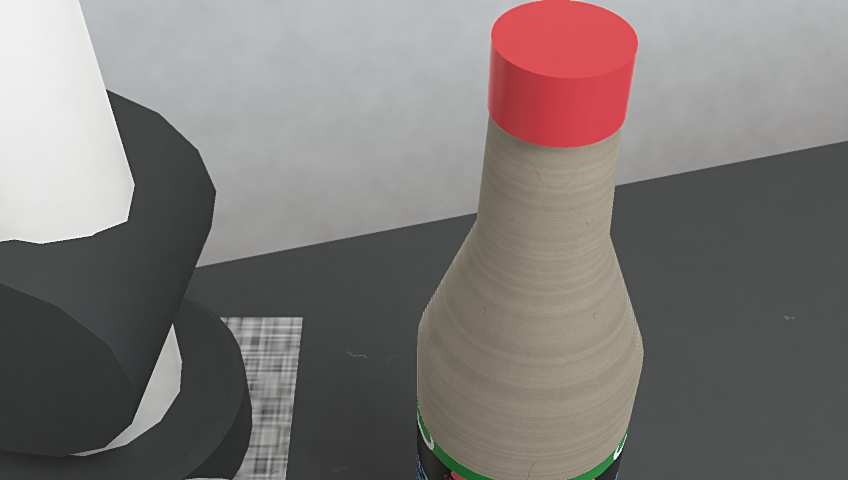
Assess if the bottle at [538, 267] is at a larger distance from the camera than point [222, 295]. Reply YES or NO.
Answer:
NO
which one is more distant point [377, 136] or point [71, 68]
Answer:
point [377, 136]
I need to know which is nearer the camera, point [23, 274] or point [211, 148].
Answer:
point [23, 274]
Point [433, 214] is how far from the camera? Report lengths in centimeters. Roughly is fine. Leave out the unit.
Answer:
96
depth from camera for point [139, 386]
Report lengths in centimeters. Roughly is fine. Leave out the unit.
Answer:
32
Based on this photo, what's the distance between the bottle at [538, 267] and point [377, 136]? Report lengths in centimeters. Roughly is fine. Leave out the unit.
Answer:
65
